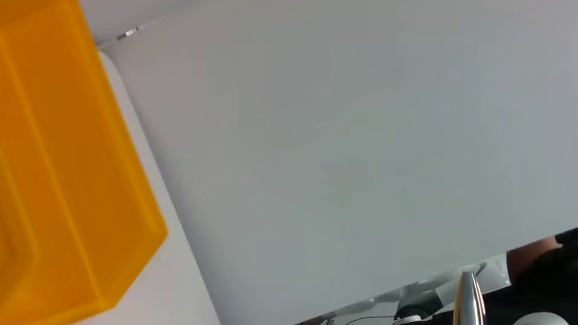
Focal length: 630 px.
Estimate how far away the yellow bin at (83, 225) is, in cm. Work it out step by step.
True size: about 20.5 cm
Opposite edges: (83, 18), (83, 318)
Size in the image = 318 - 18 = 300 px
Depth = focal length * true size / size in the image = 630 * 20.5 / 300 = 43.0 cm
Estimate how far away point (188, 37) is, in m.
0.729
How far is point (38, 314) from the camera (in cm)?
42.0
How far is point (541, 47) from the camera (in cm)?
68.4
